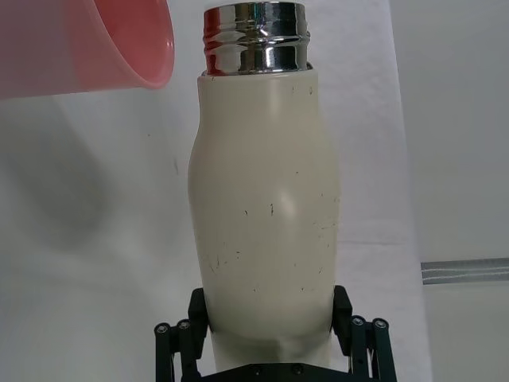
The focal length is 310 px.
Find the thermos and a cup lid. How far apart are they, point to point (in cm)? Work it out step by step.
Thermos: pixel (267, 215), depth: about 11.9 cm
Cup lid: pixel (256, 38), depth: about 10.6 cm
Offset across the image: about 6.1 cm
Depth offset = 11.9 - 10.6 = 1.3 cm
Straight-line distance = sqrt(offset across the image^2 + depth offset^2) = sqrt(6.1^2 + 1.3^2) = 6.2 cm
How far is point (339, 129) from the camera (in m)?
0.530
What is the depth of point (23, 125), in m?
0.163
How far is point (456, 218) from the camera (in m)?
0.687
